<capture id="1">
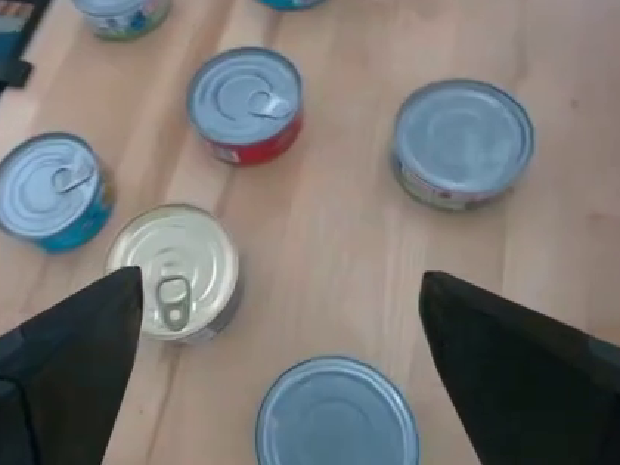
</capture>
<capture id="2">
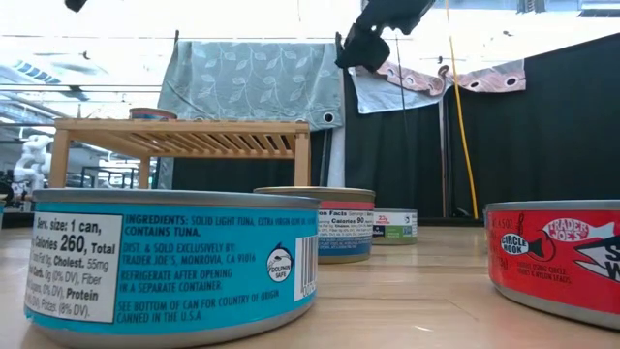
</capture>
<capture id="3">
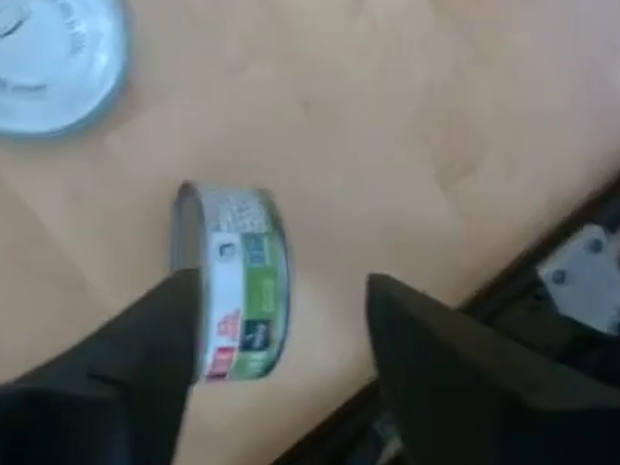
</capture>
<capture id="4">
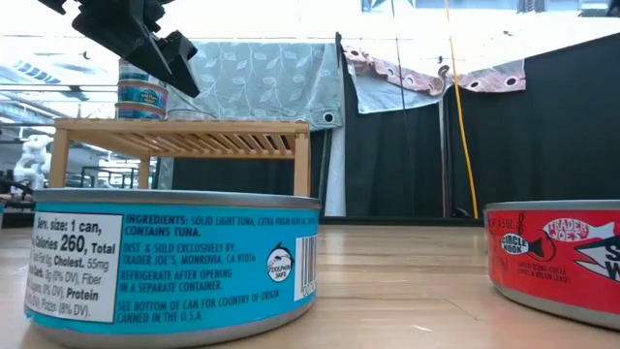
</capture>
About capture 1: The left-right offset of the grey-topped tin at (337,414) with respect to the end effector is 38 mm to the right.
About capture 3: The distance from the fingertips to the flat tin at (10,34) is 154 mm.
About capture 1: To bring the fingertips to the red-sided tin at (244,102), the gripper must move 11 mm to the left, 5 mm up and 250 mm forward.
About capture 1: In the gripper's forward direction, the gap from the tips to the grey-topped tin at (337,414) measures 102 mm.
